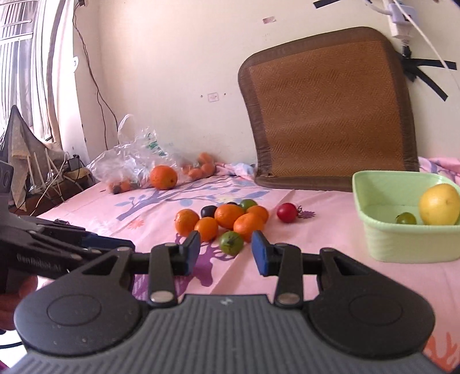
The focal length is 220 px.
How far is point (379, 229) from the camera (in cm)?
14.9
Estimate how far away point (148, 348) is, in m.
0.036
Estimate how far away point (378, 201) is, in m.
0.266
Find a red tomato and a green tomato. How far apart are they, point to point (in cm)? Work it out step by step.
Red tomato: pixel (286, 212), depth ≈ 27.9 cm
Green tomato: pixel (404, 218), depth ≈ 17.8 cm
Gap across the image ≈ 12.1 cm
Depth gap = 27.9 - 17.8 = 10.1 cm
Straight-line distance = √(gap across the image² + depth gap²) = √(12.1² + 10.1²) = 15.8 cm
